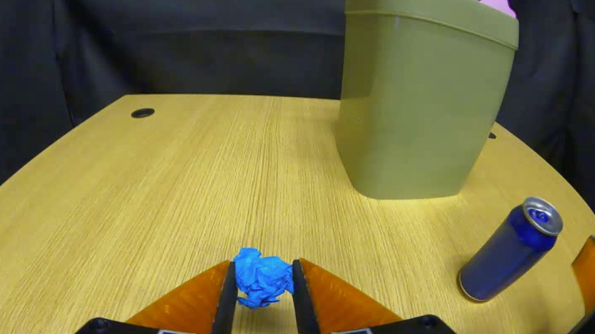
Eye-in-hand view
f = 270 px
Between the spot at 228,205 and the spot at 76,10, the more distant from the lens is the spot at 76,10.
The range from the camera to the spot at 141,104 is 50.0 centimetres.
Seen from the camera, of the spot at 274,325 and the spot at 250,192 the further one is the spot at 250,192.
The direct distance between the spot at 141,104 and the spot at 452,224 works out to 61.9 centimetres.
Relative to the camera, the spot at 452,224 sits at a depth of 27.3 centimetres.
